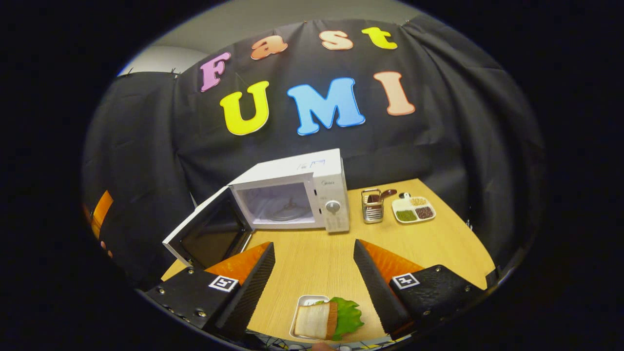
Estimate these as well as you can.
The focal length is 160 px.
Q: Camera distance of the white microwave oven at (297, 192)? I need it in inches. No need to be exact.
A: 23 in
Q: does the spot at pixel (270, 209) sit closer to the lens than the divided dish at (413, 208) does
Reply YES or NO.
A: NO
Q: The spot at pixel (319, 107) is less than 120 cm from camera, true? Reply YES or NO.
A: YES
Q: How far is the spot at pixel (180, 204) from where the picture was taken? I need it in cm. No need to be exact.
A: 85 cm
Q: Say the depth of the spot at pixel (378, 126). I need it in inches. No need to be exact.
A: 27 in
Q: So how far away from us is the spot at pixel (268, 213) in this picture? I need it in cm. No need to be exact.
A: 60 cm
